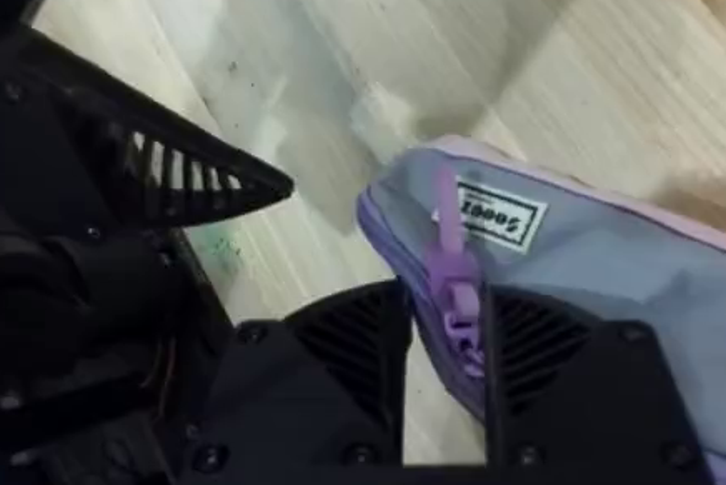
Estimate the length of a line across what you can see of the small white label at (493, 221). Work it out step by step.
Physical size ≈ 1.9 cm
Opposite edges: (488, 239), (503, 191)
Size in pixels = √((503 − 488)² + (239 − 191)²) = 50 px
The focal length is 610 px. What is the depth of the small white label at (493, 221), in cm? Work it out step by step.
Depth = focal length × physical size ÷ size in pixels = 610 × 1.9 ÷ 50 = 23.2 cm
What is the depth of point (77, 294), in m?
0.287
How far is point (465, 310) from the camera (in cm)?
20.4
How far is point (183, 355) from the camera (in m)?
0.354
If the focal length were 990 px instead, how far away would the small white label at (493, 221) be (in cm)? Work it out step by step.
Depth = focal length × physical size ÷ size in pixels = 990 × 1.9 ÷ 50 = 37.6 cm
